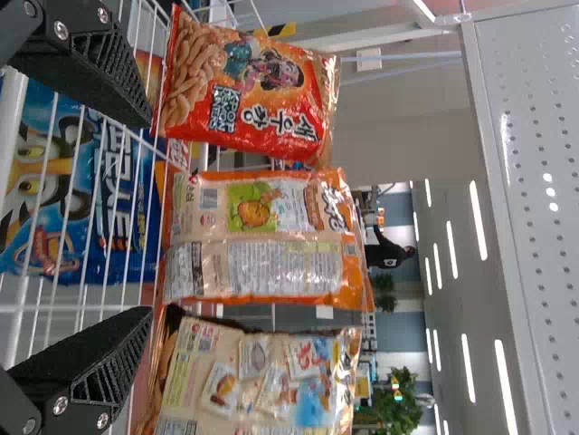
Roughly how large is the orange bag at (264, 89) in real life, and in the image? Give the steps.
Real size ≈ 20.2 cm
Endpoints: (167, 70), (335, 104)
Size in pixels = √((335 - 167)² + (104 - 70)²) = 171 px
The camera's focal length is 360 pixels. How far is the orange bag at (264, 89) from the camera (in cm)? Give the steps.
Depth = focal length · real size / size in pixels = 360 · 20.2 / 171 = 42.5 cm
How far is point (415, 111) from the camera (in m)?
1.615
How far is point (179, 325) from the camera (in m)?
0.344
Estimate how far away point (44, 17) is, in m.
0.100
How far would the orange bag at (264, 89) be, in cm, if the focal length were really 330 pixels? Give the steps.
Depth = focal length · real size / size in pixels = 330 · 20.2 / 171 = 39.0 cm
